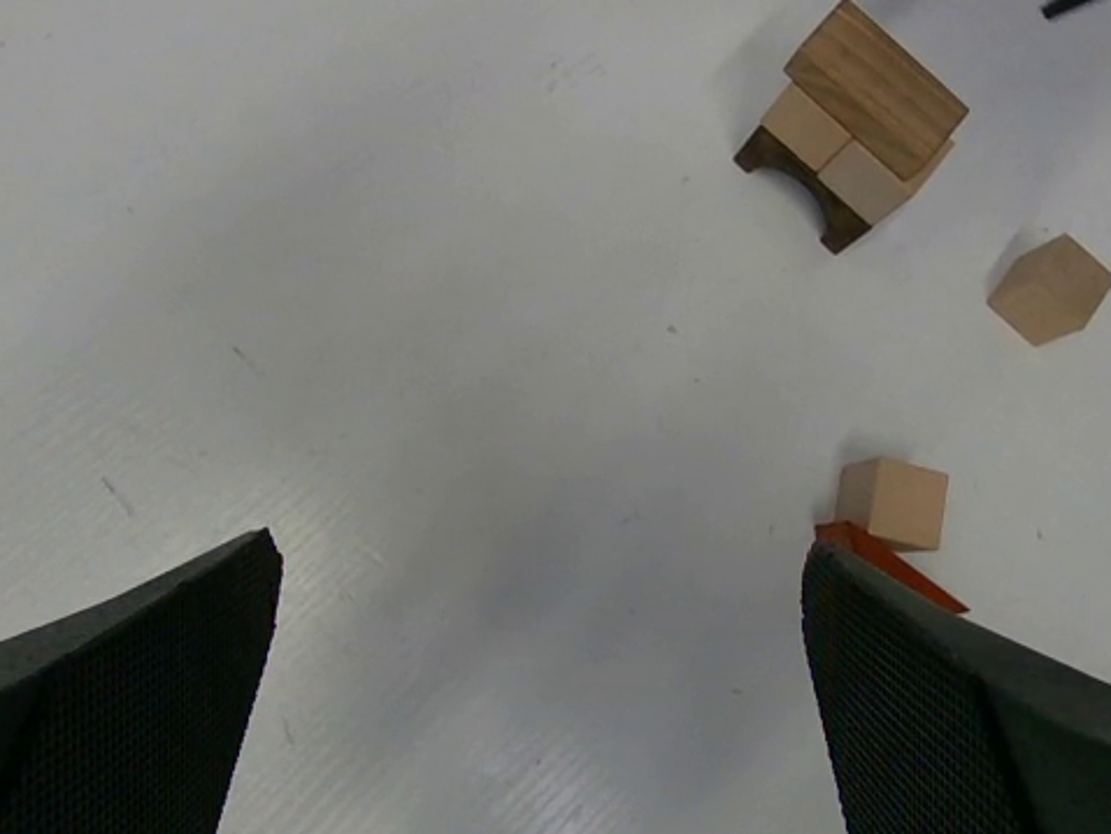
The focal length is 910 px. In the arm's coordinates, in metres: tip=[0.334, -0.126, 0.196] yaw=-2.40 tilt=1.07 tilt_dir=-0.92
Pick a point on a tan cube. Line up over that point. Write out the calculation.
Tan cube: pixel (891, 498)
Where the gripper would land: (469, 585)
Offset right in the image ≈ 0.153 m
Offset up in the image ≈ 0.034 m
Image right, in the arm's axes = (cos(yaw), sin(yaw)) = (cos(-2.40), sin(-2.40)) = (-0.737, -0.675)
Image up, in the arm's axes = (-sin(yaw), cos(yaw)) = (0.675, -0.737)
Move = offset right · image right + offset up · image up = 0.153 · (-0.737, -0.675) + 0.034 · (0.675, -0.737) = (-0.090, -0.128) m
New position = tip + move = (0.334, -0.126) + (-0.090, -0.128) = (0.244, -0.254) m
Distance to move = √((-0.090)² + (-0.128)²) = 0.156 m
Already lined up (within 0.02 m)? 0.156 ≥ 0.02, so no
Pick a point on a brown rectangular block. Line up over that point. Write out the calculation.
Brown rectangular block: pixel (849, 68)
Where the gripper would land: (469, 585)
Offset right in the image ≈ 0.119 m
Offset up in the image ≈ 0.174 m
Image right, in the arm's axes = (cos(yaw), sin(yaw)) = (cos(-2.40), sin(-2.40)) = (-0.737, -0.675)
Image up, in the arm's axes = (-sin(yaw), cos(yaw)) = (0.675, -0.737)
Move = offset right · image right + offset up · image up = 0.119 · (-0.737, -0.675) + 0.174 · (0.675, -0.737) = (0.030, -0.209) m
New position = tip + move = (0.334, -0.126) + (0.030, -0.209) = (0.364, -0.335) m
Distance to move = √(0.030² + (-0.209)²) = 0.211 m
Already lined up (within 0.02 m)? 0.211 ≥ 0.02, so no
